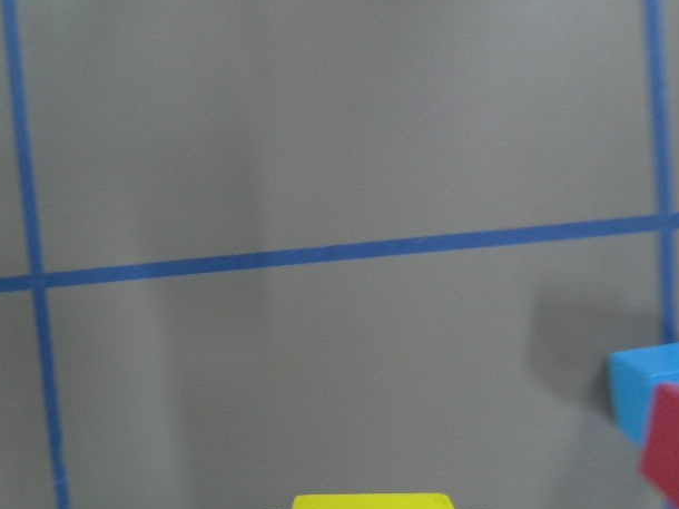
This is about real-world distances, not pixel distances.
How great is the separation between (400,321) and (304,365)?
0.07 meters

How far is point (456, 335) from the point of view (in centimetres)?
32.5

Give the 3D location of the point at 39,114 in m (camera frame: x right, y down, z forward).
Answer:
(-0.195, -0.091, 0.335)

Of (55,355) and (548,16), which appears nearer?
(548,16)

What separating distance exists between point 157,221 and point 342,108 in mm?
138

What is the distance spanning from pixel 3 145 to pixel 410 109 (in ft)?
0.87

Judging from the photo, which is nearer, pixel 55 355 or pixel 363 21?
pixel 363 21

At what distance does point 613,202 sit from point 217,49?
10.31 inches

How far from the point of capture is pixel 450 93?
0.32 m

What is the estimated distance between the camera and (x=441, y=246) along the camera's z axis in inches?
12.77

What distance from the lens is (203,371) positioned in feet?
1.11

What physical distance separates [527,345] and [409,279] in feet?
0.28

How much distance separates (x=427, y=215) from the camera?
32.2 cm

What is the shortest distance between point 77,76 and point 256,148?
125 millimetres

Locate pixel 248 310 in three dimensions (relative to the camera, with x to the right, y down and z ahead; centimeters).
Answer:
(-5.9, 3.6, 33.3)

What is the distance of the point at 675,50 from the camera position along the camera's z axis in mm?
307

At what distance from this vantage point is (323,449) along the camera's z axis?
1.102 feet

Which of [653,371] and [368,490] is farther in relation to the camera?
[368,490]

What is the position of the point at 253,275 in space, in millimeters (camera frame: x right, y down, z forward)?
(-56, 14, 332)

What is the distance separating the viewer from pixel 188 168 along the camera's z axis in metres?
0.33

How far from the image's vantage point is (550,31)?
31.0 centimetres
